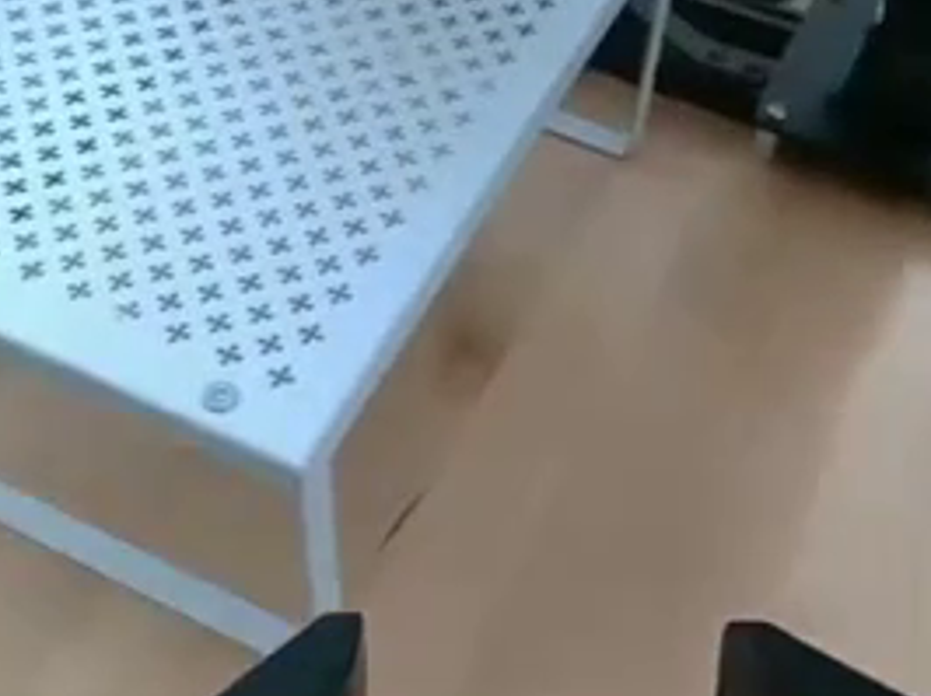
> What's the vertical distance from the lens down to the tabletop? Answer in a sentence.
It's 396 mm up.
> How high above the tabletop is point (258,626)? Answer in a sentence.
It's 0 mm up.
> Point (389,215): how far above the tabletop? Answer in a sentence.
Its height is 153 mm.
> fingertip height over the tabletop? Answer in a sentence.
The drop is 293 mm.
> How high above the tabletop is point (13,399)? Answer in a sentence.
It's 0 mm up.
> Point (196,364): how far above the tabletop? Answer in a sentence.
Its height is 154 mm.
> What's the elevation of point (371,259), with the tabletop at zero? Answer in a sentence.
It's 153 mm up.
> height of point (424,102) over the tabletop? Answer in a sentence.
Its height is 152 mm.
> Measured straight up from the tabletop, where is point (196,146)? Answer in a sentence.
Its height is 153 mm.
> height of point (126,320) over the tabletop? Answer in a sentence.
It's 153 mm up.
